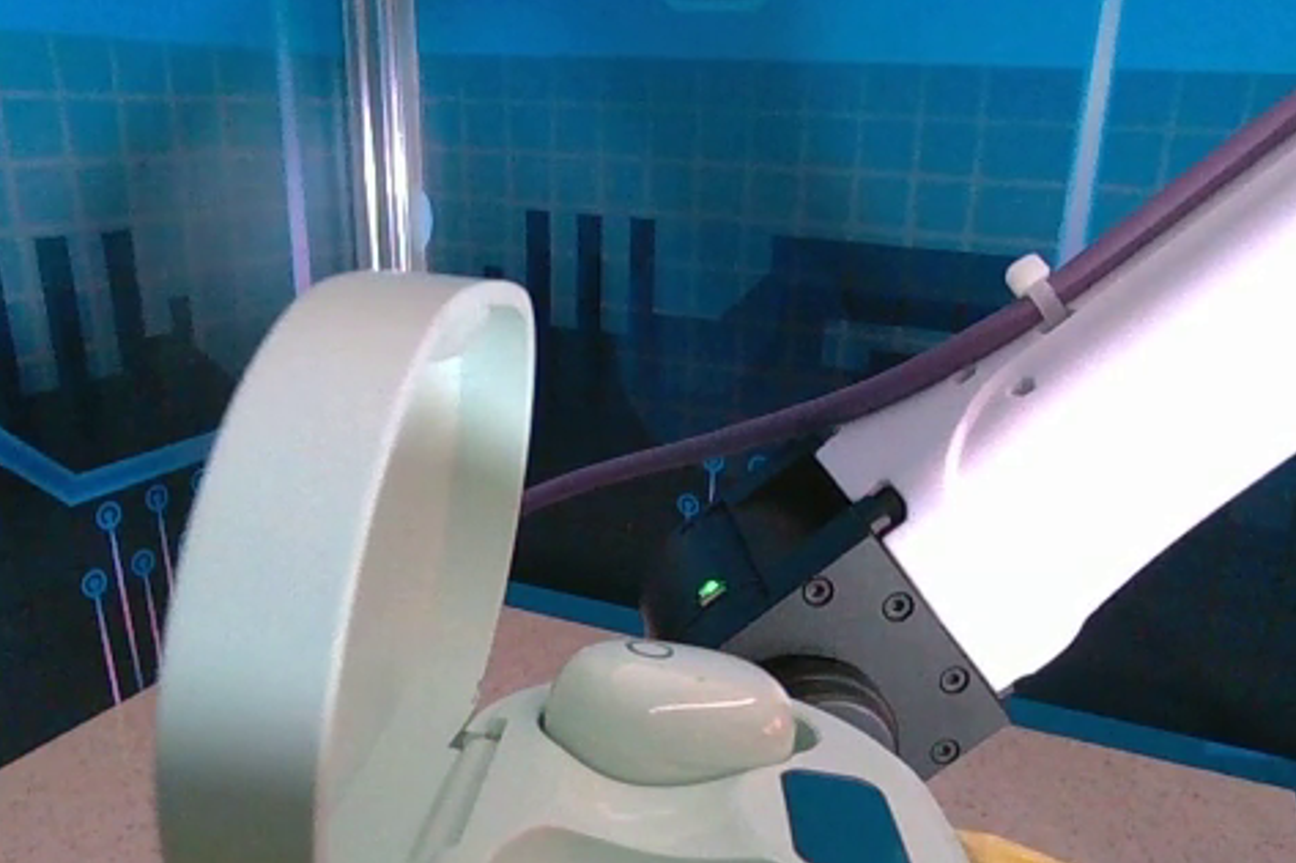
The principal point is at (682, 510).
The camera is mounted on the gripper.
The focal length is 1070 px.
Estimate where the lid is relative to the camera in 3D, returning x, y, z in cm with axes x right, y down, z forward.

-1.6, 0.3, 5.0

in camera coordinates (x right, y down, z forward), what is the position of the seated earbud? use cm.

-0.3, 1.5, 8.0

